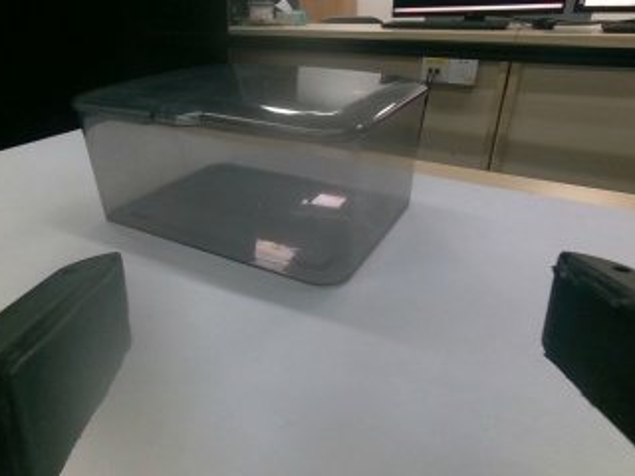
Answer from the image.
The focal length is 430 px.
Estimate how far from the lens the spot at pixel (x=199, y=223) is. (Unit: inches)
11.8 in

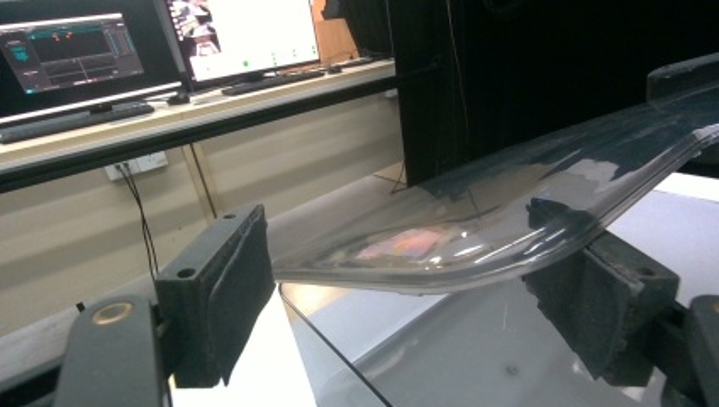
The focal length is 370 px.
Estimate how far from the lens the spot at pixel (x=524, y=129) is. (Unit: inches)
54.5 in

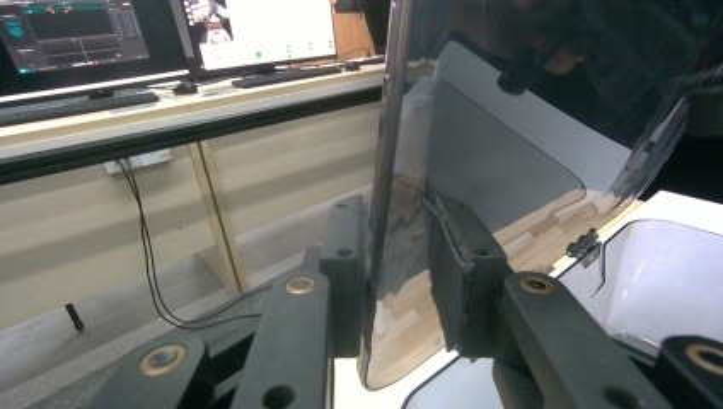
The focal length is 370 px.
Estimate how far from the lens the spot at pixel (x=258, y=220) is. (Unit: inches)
55.4 in

